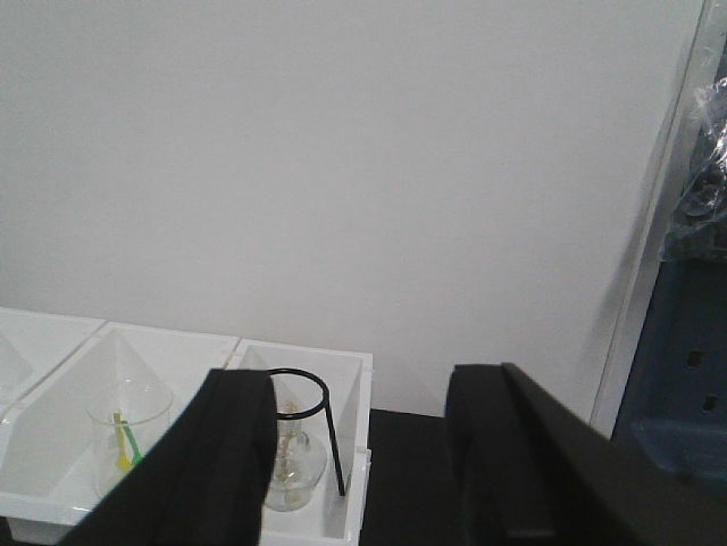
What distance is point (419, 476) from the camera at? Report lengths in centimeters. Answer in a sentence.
The depth of point (419, 476) is 63.3 centimeters.
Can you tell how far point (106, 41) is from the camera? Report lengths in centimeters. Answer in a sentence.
Looking through the camera, point (106, 41) is about 62.3 centimeters away.
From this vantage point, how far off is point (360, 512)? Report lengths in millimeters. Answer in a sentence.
Point (360, 512) has a depth from the camera of 461 millimeters.
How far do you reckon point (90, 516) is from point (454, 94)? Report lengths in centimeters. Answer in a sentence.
The distance from point (90, 516) to point (454, 94) is 59.8 centimeters.
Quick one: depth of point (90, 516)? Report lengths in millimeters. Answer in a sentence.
The camera sees point (90, 516) at a depth of 72 millimeters.
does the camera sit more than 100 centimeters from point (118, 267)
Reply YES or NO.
NO
